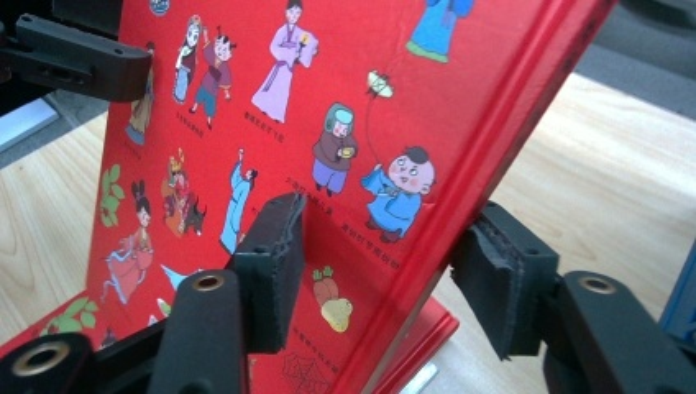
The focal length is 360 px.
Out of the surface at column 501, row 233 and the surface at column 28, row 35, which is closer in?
The surface at column 501, row 233

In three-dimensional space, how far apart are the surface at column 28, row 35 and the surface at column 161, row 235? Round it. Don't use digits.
Three inches

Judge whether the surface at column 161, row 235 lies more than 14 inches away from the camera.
No

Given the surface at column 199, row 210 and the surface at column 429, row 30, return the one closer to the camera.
The surface at column 429, row 30

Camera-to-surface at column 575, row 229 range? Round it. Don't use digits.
Ten inches

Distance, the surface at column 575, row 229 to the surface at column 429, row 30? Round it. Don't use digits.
Ten inches

